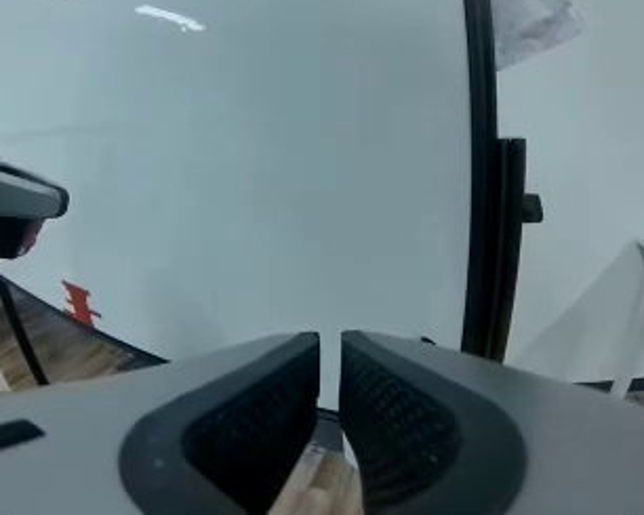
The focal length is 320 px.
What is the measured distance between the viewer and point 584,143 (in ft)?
0.755

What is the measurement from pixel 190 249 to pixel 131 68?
23.4 centimetres

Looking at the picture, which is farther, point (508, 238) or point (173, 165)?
point (173, 165)

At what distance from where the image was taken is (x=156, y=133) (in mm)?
324

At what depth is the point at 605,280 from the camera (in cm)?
29.1

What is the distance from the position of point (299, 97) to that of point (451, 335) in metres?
0.265

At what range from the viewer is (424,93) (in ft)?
0.730

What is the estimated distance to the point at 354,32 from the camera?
21.8 cm

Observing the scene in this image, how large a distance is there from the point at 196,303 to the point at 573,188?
0.445 m

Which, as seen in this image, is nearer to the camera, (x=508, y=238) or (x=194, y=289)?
(x=508, y=238)

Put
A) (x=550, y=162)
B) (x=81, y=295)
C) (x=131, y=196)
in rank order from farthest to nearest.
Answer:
1. (x=81, y=295)
2. (x=131, y=196)
3. (x=550, y=162)

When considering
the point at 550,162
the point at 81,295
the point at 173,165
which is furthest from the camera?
the point at 81,295

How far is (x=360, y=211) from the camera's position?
0.922 ft

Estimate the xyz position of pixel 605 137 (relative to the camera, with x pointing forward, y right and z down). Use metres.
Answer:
(0.221, 0.264, -0.096)

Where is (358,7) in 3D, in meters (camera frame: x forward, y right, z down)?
(0.208, 0.031, -0.203)

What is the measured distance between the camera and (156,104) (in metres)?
0.309

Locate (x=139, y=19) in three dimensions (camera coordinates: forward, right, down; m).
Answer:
(0.274, -0.220, -0.267)

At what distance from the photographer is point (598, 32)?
177 mm

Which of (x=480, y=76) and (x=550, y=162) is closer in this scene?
(x=480, y=76)

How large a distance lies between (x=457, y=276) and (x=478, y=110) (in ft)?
0.472

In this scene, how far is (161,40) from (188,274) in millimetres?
281

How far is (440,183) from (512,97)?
0.345 feet

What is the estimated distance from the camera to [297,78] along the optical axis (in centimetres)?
24.9
